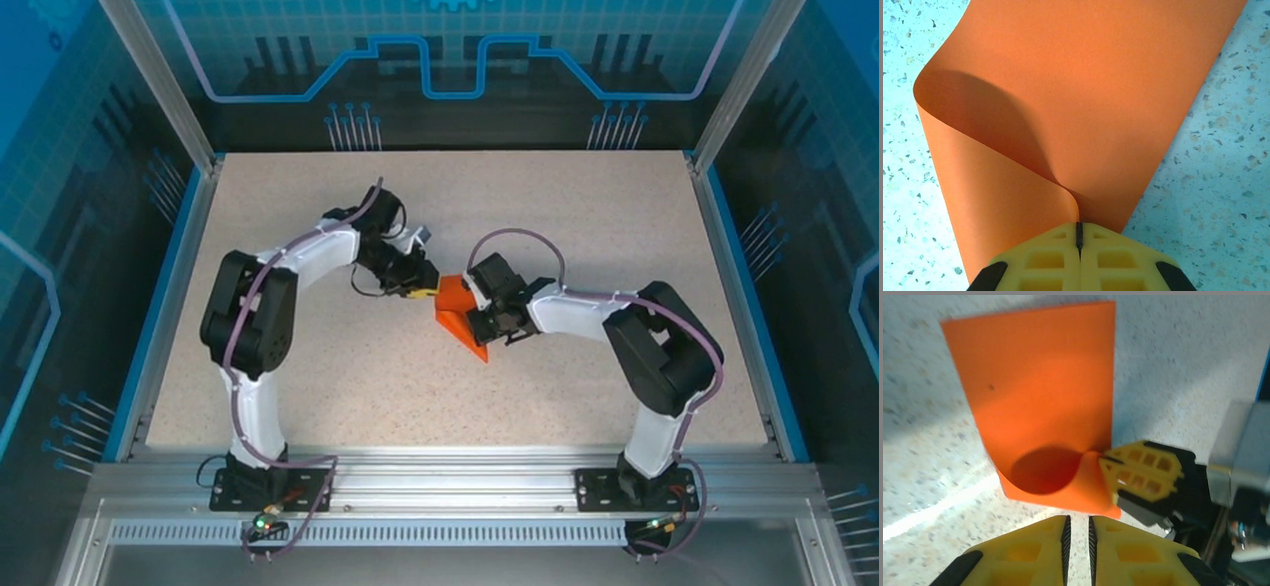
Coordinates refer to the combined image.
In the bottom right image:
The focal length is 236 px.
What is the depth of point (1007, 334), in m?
0.118
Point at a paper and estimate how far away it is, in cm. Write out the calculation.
Location: (1046, 386)
Edges: (1027, 310), (1033, 503)
Size in pixels = sqrt((1033 - 1027)^2 + (503 - 310)^2) = 193 px
Physical size ≈ 11.8 cm
Distance = focal length * physical size / size in pixels = 236 * 11.8 / 193 = 14.4 cm
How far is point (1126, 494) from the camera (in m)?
0.165
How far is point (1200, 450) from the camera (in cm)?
37.9
